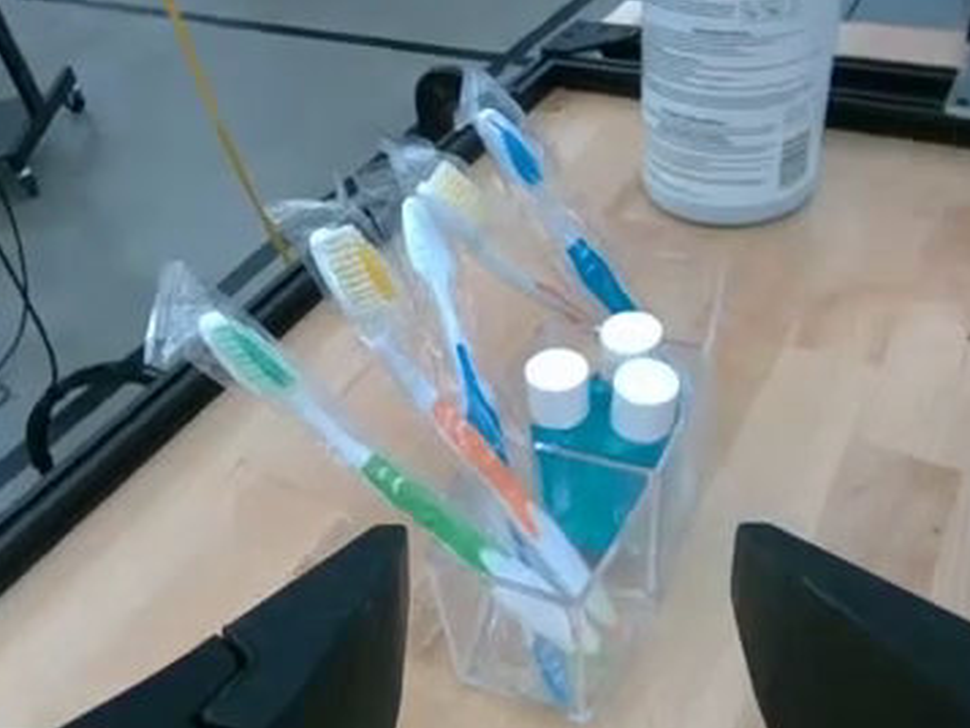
Q1. displacement to the blue-bristled toothbrush at (512, 148), fingertip origin, gripper axes
A1. Left by 0.2 cm, up by 3.3 cm, forward by 22.0 cm.

Q2. Are my finger tips less than 40 cm off from the white cap at (561, 373)?
A2. Yes.

